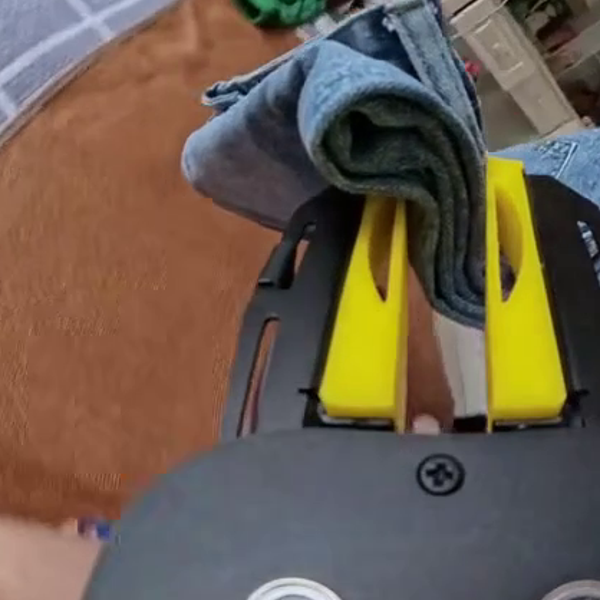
In this image, the depth of the point at (526,19) is roughly 2740 mm.
The estimated depth of the point at (150,197) from the camera is 805 mm.
Measured from the camera, the point at (137,269) is 744 mm away.
The photo places the point at (300,0) at a depth of 1519 mm.
Measured from the camera, the farther of the point at (152,358) and the point at (280,40) is the point at (280,40).
The estimated distance from the point at (152,358) to the point at (280,40) is 1220 mm.
From the lens, the point at (167,345) is about 733 mm away.
Going straight from the point at (300,0) to the point at (137,269) covers 1503 mm.
